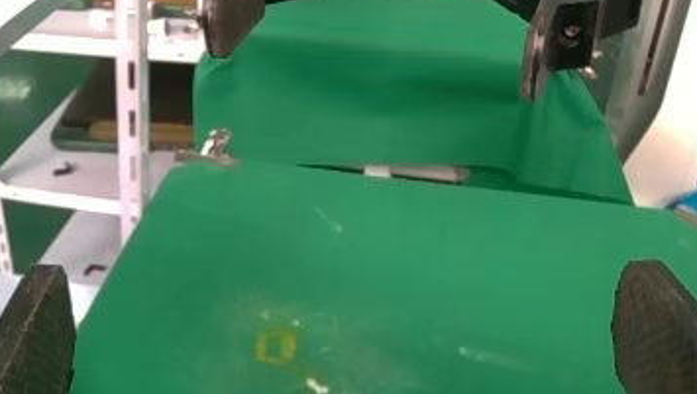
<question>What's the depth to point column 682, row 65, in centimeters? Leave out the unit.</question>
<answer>184.5</answer>
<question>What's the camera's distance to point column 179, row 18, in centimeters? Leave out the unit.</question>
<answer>147.3</answer>
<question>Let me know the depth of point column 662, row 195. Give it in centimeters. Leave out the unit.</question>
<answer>198.4</answer>
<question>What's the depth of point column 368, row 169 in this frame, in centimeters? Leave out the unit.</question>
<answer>138.3</answer>
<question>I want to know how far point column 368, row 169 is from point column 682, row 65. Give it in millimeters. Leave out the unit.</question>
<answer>839</answer>
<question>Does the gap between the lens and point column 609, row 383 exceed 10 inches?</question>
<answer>Yes</answer>
